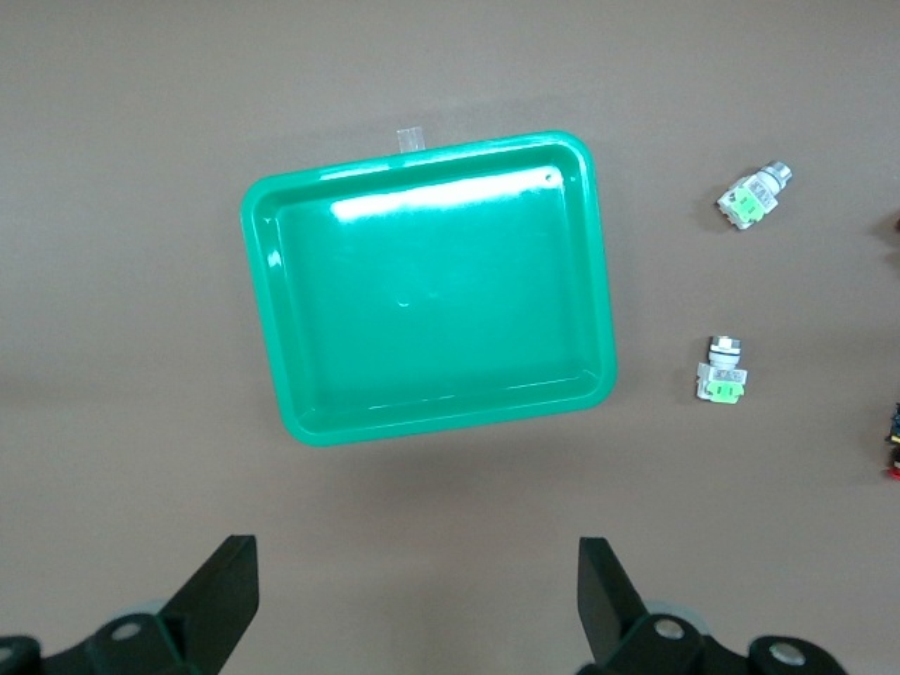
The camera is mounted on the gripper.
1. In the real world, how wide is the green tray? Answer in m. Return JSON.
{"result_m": 0.329}
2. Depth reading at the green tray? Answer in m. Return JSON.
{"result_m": 0.552}
